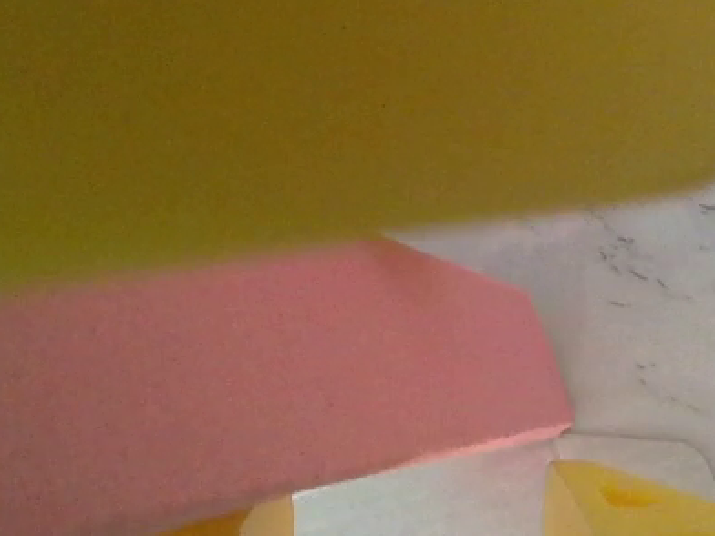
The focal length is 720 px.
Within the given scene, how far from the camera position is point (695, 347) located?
0.438ft

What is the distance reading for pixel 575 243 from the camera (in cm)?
15.3

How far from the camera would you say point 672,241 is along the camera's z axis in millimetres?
142

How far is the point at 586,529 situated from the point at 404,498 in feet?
0.284

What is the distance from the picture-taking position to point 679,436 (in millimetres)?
131

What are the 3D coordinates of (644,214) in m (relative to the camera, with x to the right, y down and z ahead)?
(0.061, -0.011, 0.147)

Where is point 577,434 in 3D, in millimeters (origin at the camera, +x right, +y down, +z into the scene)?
(43, 33, 141)

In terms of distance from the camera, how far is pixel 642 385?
5.38 inches

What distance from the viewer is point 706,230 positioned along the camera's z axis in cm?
13.9

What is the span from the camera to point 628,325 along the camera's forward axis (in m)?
0.142

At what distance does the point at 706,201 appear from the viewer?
0.141 meters

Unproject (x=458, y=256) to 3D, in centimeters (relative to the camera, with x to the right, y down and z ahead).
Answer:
(2.4, -0.3, 16.7)

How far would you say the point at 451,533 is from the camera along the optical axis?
0.485ft
